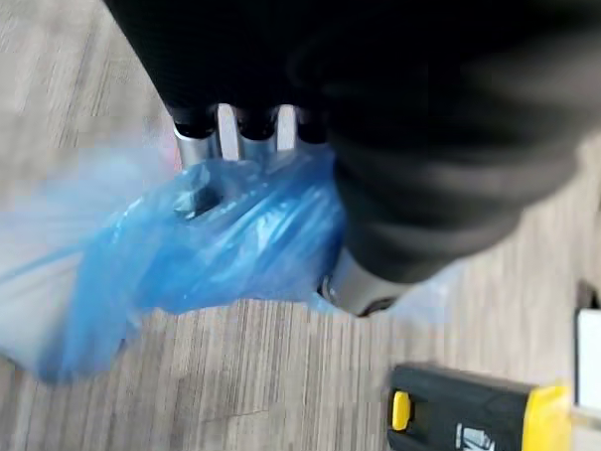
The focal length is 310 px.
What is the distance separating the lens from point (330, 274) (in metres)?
0.101

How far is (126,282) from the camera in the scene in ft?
0.359

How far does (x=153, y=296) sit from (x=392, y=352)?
39.58 inches

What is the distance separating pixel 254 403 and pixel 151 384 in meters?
0.234

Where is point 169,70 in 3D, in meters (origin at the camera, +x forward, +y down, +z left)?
(0.085, -0.040, 0.034)

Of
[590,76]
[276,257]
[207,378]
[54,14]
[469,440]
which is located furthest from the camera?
[469,440]

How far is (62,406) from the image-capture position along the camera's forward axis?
1.501 ft

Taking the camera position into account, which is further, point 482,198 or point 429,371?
point 429,371

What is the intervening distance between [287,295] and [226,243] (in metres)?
0.031

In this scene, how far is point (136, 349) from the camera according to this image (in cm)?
52.3

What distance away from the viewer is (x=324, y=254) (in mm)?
98

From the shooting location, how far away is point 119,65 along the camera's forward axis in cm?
53.2

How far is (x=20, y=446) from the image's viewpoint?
1.396 ft

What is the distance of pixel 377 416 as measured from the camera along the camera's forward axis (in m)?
0.922

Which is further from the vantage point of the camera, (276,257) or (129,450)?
(129,450)

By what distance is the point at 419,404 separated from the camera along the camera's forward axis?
0.925 metres

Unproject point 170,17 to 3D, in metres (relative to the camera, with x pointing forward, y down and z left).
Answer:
(0.065, -0.041, 0.026)

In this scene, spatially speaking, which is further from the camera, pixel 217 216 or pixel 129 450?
pixel 129 450

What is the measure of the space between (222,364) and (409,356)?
69.8cm

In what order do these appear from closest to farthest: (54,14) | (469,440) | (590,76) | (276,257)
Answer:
(590,76) < (276,257) < (54,14) < (469,440)

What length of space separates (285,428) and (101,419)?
400 mm

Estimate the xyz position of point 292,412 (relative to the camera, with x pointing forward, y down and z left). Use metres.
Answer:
(0.724, 0.454, 0.020)

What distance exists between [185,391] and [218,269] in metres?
0.587
